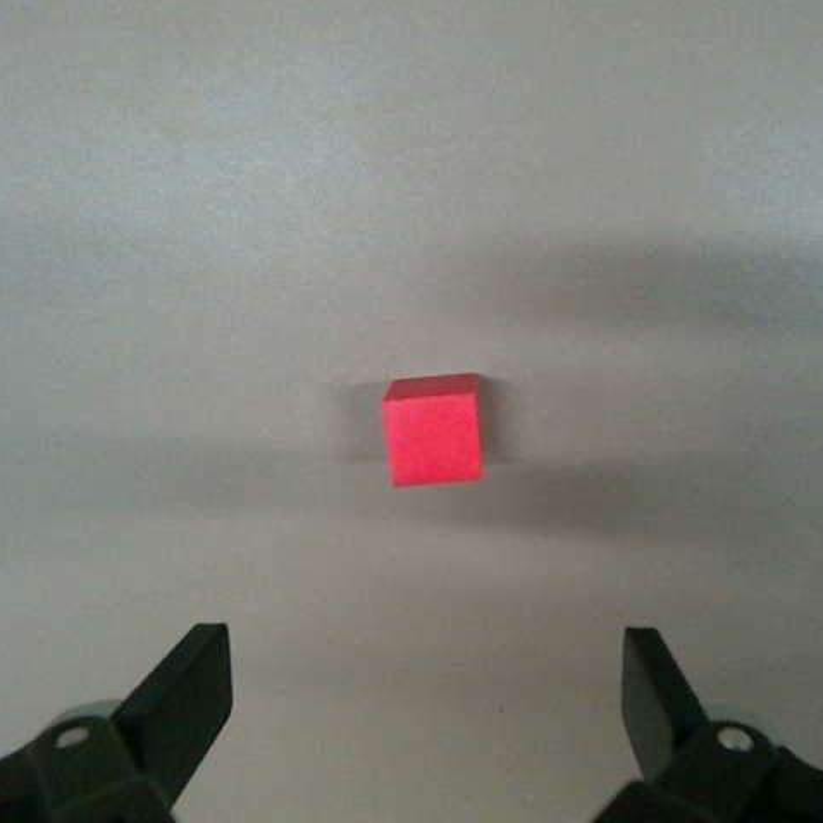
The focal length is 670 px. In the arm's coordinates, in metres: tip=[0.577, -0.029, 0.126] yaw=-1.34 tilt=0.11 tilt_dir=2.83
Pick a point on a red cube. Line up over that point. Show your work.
Red cube: at (433, 414)
Going straight down, the gripper lands at: (462, 511)
Gap right in the picture ~ -0.006 m
Gap up in the picture ~ 0.049 m
Picture right, in the arm's axes = (cos(yaw), sin(yaw)) = (cos(-1.34), sin(-1.34)) = (0.229, -0.973)
Picture up, in the arm's axes = (-sin(yaw), cos(yaw)) = (0.973, 0.229)
Move = gap right * picture right + gap up * picture up = -0.006 * (0.229, -0.973) + 0.049 * (0.973, 0.229) = (0.046, 0.017) m
Goal = tip + move = (0.577, -0.029) + (0.046, 0.017) = (0.623, -0.012) m
Length of the move = sqrt(0.046**2 + 0.017**2) = 0.049 m
Lined up before moving (within 0.02 m)? 0.049 >= 0.02, so no
